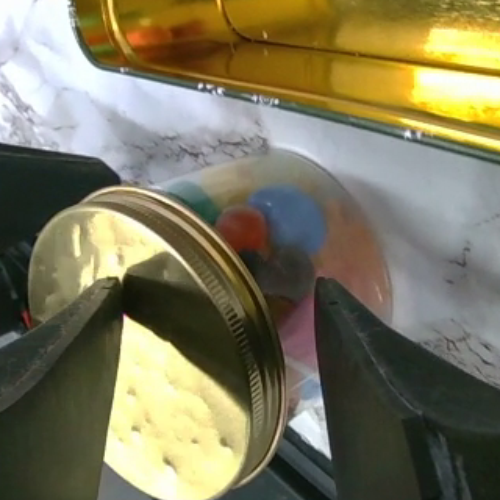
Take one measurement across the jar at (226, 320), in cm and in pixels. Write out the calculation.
Physical span: about 6.5 cm
Edges: (159, 187), (282, 431)
Span in pixels = sqrt((282 - 159)^2 + (431 - 187)^2) = 273 px
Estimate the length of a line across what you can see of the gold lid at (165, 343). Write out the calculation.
Physical span: about 7.8 cm
Edges: (92, 196), (237, 485)
Span in pixels = sqrt((237 - 92)^2 + (485 - 196)^2) = 323 px
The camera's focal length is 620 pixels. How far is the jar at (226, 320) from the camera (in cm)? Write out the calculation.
Distance from the camera = focal length * physical span / span in pixels = 620 * 6.5 / 273 = 14.8 cm
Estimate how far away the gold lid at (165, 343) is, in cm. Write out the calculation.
Distance from the camera = focal length * physical span / span in pixels = 620 * 7.8 / 323 = 15.0 cm
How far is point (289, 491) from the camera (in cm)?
26.6
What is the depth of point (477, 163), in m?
0.144
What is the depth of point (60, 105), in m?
0.319
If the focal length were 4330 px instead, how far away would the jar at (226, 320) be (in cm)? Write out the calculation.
Distance from the camera = focal length * physical span / span in pixels = 4330 * 6.5 / 273 = 103.1 cm
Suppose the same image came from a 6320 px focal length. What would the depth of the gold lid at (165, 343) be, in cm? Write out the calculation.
Distance from the camera = focal length * physical span / span in pixels = 6320 * 7.8 / 323 = 152.6 cm
